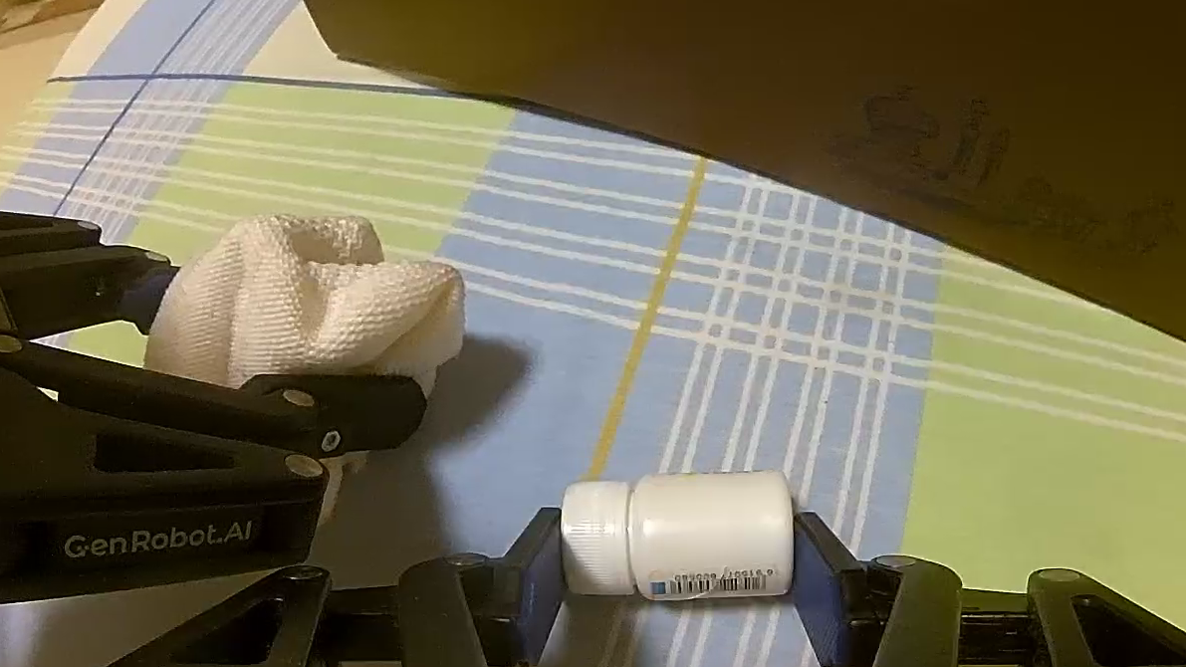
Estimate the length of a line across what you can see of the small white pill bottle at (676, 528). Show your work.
True size ≈ 2.3 cm
Edge pixels: (675, 475), (679, 599)
Apparent size = √((679 - 675)² + (599 - 475)²) = 124 px
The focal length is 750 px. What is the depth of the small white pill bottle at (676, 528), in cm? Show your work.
Distance = focal length · true size / apparent size = 750 · 2.3 / 124 = 13.9 cm
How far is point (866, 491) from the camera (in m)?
0.17
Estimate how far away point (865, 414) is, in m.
0.18
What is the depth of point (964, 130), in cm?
16.3
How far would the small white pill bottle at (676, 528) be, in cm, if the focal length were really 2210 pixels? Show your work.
Distance = focal length · true size / apparent size = 2210 · 2.3 / 124 = 41.0 cm
